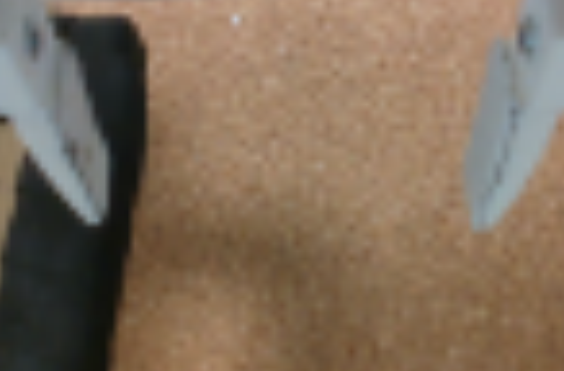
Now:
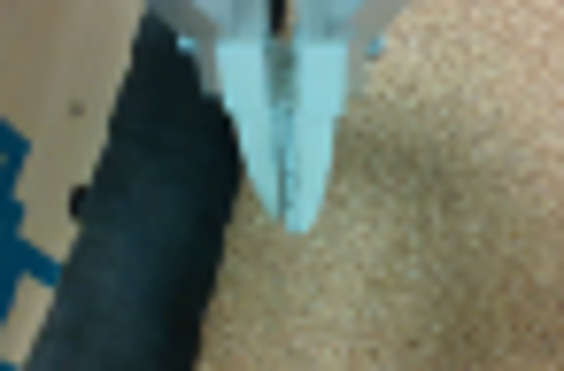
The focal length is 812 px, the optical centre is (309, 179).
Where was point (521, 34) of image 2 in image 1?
[343, 133]
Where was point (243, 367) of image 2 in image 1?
out of view
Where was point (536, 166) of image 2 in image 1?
[368, 246]
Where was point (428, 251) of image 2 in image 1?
[284, 331]
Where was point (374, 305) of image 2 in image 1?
out of view
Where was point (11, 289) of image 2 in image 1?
out of view
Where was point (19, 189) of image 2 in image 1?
out of view
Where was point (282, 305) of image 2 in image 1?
out of view
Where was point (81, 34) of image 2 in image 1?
out of view
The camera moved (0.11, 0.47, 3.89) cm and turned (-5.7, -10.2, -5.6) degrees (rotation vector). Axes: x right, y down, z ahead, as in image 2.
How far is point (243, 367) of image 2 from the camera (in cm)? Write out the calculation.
Same point in image 1: out of view, so can't triangulate
Estimated depth ≈ 30.3 cm
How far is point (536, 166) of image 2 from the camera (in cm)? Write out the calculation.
Same point in image 1: (368, 246)
Lens distortion: small
Without the rotation = (368, 246) rotated by (5.7, 10.2, 5.6) degrees = (513, 179)
Disparity in x = 513 − 536 = -23 px
Pixels from centre = 513 − 309 = 204 px
Depth = (focal length × move right − pixels from centre × move ahead) ÷ disparity = (812 × 0.11 − 204 × 3.89) ÷ (-23) = (89.32 − 793.56) ÷ (-23) = -704.24 ÷ (-23) = 30.6 cm
